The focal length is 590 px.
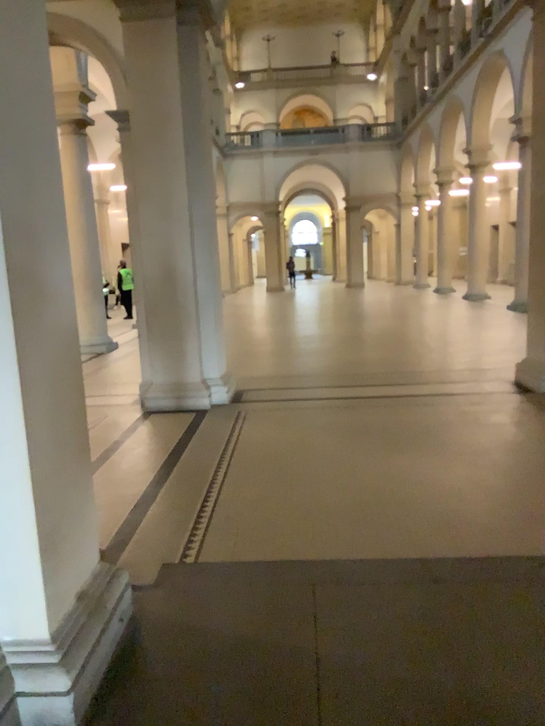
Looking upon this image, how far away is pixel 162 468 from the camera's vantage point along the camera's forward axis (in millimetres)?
4457

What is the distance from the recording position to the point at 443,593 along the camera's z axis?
2701 millimetres

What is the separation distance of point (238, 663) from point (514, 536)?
5.59 ft

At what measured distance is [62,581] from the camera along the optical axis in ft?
7.07

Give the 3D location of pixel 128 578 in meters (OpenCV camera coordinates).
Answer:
(-0.70, 1.09, 2.89)

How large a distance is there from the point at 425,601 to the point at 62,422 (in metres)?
1.75

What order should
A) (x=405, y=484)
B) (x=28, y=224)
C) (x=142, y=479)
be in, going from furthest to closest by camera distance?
(x=142, y=479) → (x=405, y=484) → (x=28, y=224)

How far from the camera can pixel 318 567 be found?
2965mm

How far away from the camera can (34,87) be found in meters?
1.99

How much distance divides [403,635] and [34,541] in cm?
149

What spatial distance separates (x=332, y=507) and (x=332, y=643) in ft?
4.25

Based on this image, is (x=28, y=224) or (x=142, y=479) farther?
(x=142, y=479)

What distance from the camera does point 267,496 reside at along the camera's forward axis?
386 centimetres

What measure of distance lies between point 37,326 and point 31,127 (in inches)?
25.9

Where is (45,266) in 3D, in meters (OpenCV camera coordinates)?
(-0.78, -0.31, 2.06)

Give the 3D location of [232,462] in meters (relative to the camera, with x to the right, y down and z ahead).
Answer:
(-0.29, 0.82, 4.52)

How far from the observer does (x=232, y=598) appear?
273 cm

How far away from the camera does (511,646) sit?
2312 millimetres

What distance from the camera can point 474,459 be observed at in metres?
4.37

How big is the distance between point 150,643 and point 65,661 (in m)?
0.44

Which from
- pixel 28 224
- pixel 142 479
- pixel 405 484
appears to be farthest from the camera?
pixel 142 479
